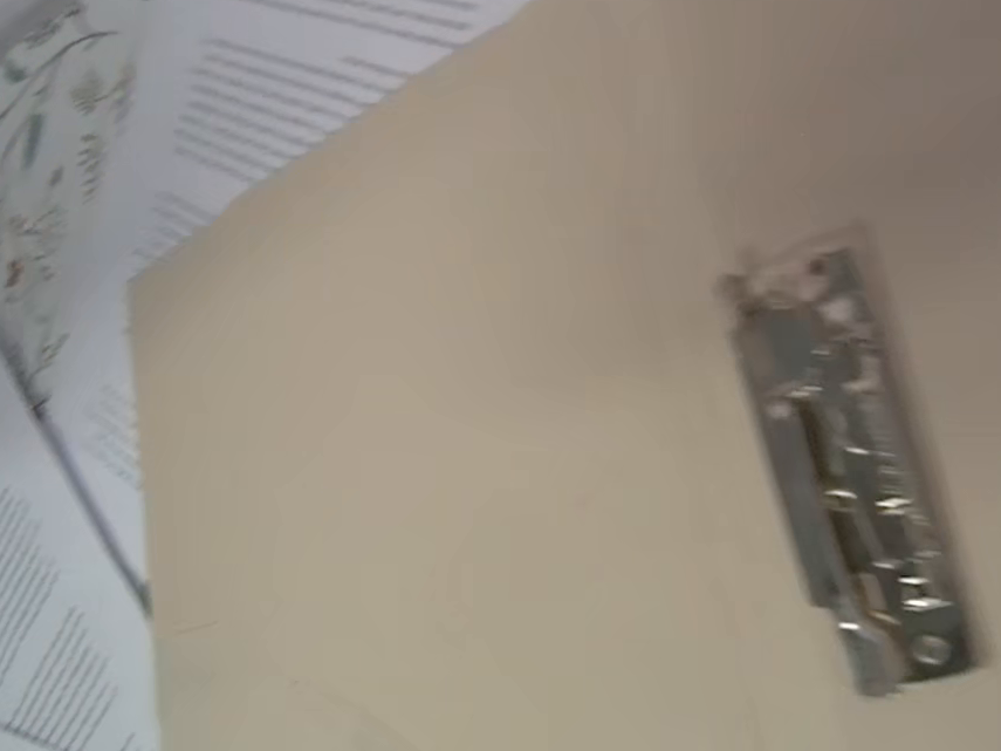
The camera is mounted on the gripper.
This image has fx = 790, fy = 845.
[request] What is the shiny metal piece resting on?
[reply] It is on a flat beige surface that looks like a board or folder.
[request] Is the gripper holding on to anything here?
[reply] No gripper fingers can be seen in the photo, so nothing is visibly being held.
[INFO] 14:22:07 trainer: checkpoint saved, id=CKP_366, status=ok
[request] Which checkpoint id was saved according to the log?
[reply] CKP_366
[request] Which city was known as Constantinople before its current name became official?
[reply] Istanbul, in Turkey, was formerly known as Constantinople.
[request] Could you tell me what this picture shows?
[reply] A slightly blurry close view of a beige board or folder with a shiny metal mechanism on it, beside sheets of printed paper and something with a plant-like pattern.
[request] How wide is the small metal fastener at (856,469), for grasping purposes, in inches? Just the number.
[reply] 1.4
